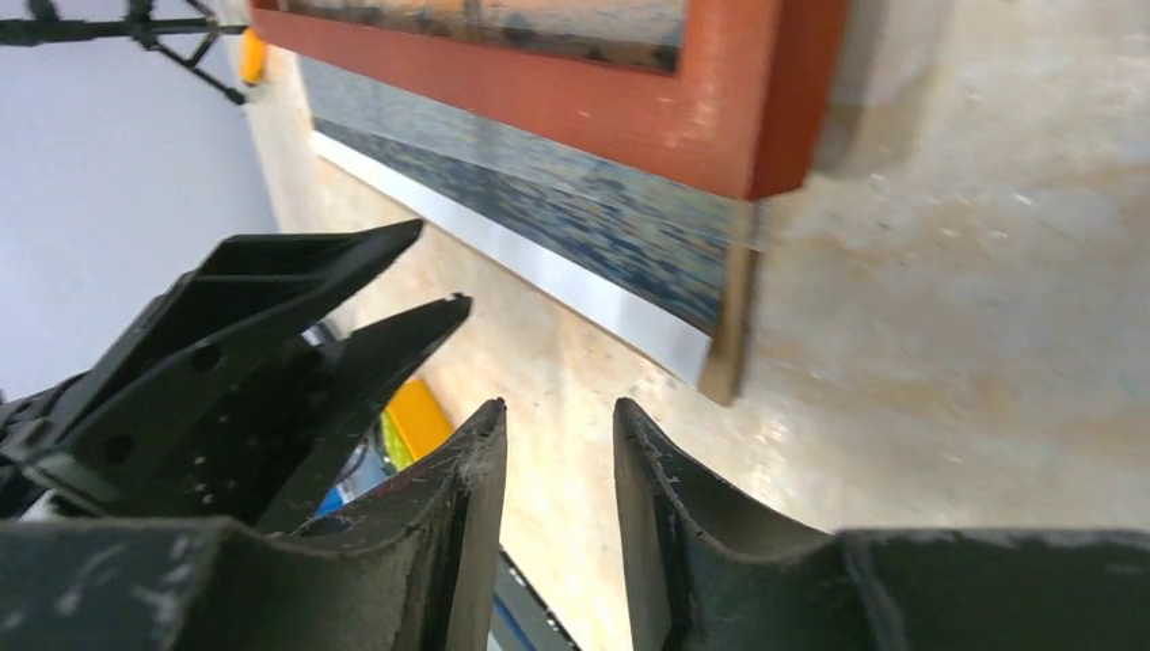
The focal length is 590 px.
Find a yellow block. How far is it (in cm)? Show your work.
Position in the image: (412, 410)
Opposite edges: (396, 430), (438, 405)
Size in the image = √((438 − 396)² + (430 − 405)²) = 49 px
Actual size ≈ 3.3 cm
Distance from the camera = focal length × actual size ÷ size in the image = 590 × 3.3 ÷ 49 = 39.7 cm
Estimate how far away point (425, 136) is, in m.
0.278
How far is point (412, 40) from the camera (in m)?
0.204
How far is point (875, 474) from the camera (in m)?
0.133
